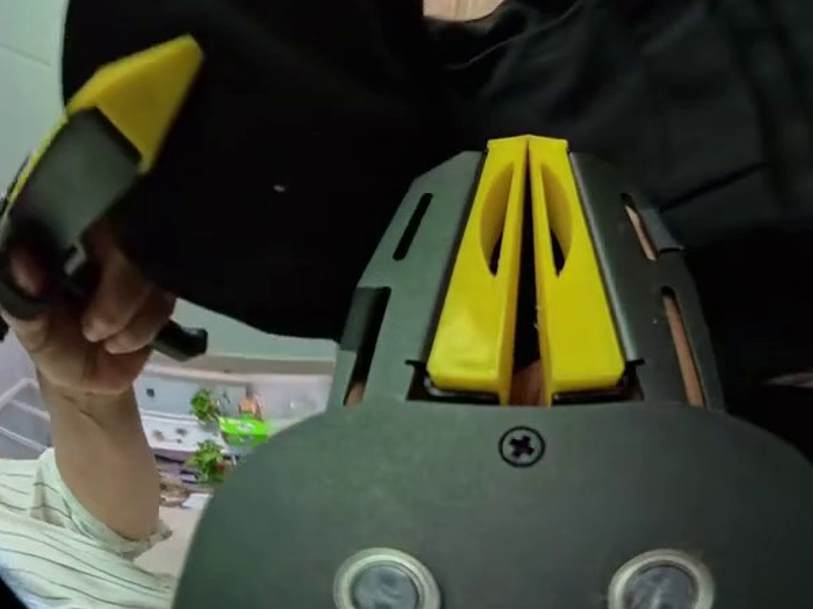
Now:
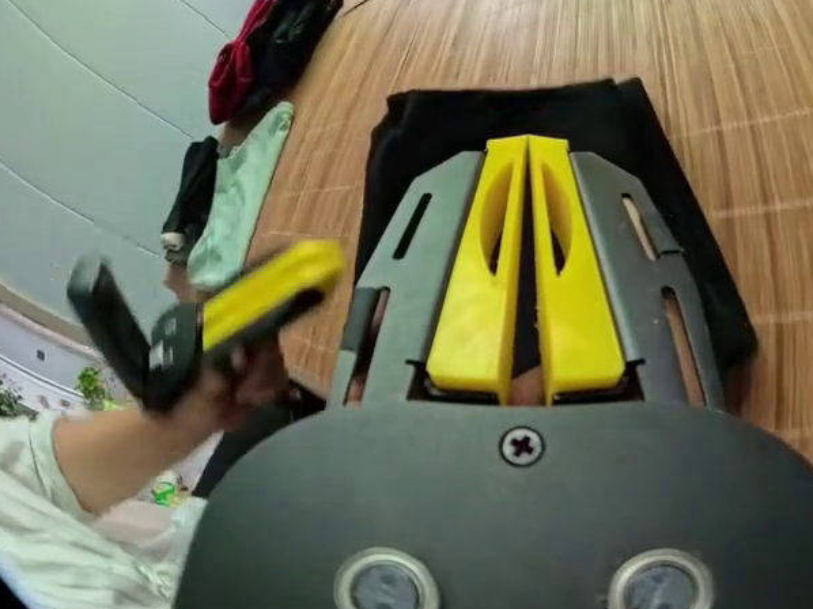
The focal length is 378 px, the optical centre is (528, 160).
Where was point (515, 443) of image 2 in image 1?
on the gripper
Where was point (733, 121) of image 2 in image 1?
out of view
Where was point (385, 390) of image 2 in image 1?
on the gripper
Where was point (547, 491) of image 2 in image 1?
on the gripper
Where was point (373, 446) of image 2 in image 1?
on the gripper
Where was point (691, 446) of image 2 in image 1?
on the gripper
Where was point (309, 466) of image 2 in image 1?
on the gripper
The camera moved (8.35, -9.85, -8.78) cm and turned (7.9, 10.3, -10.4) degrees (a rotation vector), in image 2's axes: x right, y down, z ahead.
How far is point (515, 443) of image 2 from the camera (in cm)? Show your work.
Match in image 1: it moves with the camera, so can't triangulate
Depth by eye ≈ 4.7 cm
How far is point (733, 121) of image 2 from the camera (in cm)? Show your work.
Match in image 1: out of view, so can't triangulate
Depth by eye ≈ 27.4 cm
